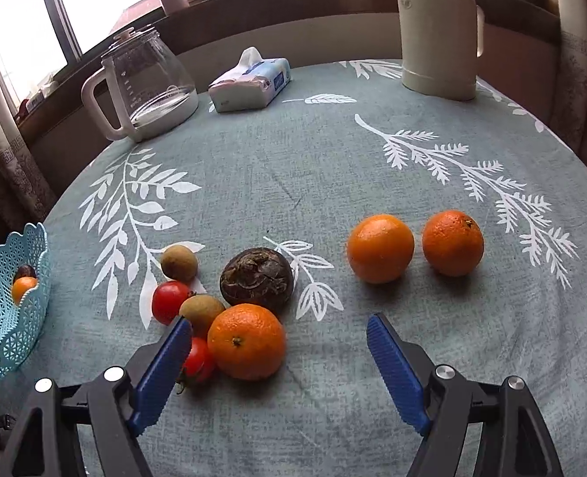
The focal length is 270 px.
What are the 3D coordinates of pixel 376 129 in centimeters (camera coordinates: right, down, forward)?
(8.9, -11.5, 26.5)

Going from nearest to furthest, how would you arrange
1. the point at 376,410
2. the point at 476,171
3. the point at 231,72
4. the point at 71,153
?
the point at 376,410, the point at 476,171, the point at 231,72, the point at 71,153

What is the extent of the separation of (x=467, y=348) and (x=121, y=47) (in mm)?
545

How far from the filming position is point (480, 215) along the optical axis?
0.559 ft

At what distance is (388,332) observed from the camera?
0.315 feet

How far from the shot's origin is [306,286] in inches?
6.49

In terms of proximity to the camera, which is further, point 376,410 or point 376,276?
point 376,276

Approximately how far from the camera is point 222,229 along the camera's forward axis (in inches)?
8.37

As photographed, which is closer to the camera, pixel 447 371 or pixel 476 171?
pixel 447 371

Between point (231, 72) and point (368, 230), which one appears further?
point (231, 72)

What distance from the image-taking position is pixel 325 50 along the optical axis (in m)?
0.532

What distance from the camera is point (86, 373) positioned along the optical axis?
0.139 metres

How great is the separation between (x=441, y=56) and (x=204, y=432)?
466 mm

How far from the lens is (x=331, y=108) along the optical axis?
12.28 inches

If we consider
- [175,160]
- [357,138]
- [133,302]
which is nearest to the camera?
[133,302]

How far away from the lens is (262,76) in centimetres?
34.9

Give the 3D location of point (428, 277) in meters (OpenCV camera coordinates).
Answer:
(0.083, 0.023, 0.151)

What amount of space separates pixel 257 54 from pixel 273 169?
0.300 metres

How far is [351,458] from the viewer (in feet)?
0.307

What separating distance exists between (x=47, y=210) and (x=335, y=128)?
1.045 metres

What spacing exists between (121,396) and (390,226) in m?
0.143

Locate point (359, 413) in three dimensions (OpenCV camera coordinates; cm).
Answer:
(3.2, 8.3, 10.8)

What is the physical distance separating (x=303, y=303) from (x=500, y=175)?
0.699 feet
